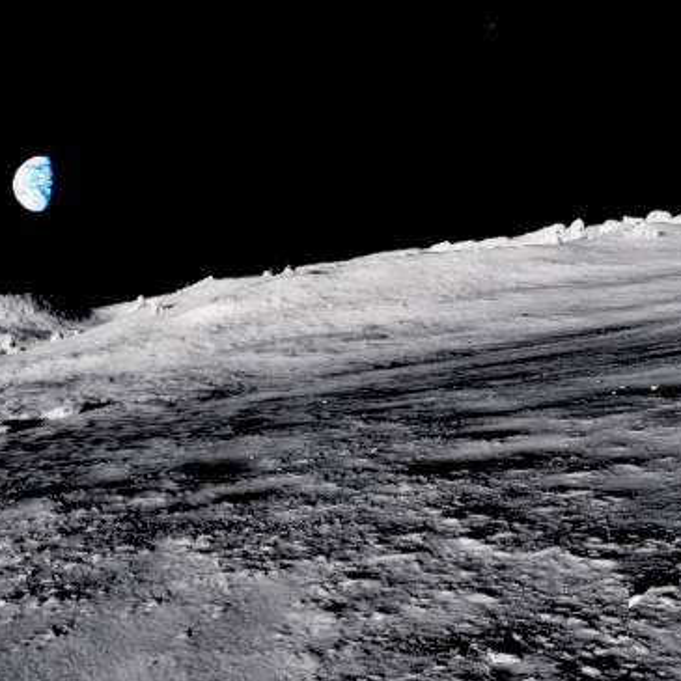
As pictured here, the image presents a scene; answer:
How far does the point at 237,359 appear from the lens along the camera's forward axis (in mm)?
50077

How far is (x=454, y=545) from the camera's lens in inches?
96.9

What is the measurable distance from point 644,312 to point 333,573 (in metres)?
43.6

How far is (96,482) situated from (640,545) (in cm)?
491

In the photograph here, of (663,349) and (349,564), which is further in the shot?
(663,349)

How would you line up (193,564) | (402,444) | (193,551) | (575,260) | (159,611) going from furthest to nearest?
(575,260) > (402,444) > (193,551) > (193,564) > (159,611)

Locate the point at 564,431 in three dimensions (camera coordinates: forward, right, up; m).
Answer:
(4.40, 1.61, -0.66)

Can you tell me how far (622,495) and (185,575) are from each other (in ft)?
6.50

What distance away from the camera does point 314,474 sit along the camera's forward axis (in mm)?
4331

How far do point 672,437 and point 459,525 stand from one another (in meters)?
1.79

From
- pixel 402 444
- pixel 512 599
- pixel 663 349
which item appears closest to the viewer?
pixel 512 599

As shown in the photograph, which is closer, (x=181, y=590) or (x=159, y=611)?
(x=159, y=611)

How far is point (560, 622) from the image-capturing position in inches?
68.1

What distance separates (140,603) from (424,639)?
4.01ft

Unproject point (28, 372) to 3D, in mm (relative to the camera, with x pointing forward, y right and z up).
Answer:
(65777, -35035, -3612)

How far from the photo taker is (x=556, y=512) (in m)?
2.67

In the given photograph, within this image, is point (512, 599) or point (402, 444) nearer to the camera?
point (512, 599)

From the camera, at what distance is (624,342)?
1217cm

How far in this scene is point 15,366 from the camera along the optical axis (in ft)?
243

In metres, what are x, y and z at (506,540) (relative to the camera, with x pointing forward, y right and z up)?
(2.43, 0.66, -0.80)

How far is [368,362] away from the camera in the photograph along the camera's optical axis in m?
34.8

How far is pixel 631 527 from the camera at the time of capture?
2.36 m

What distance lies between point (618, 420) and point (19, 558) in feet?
13.4
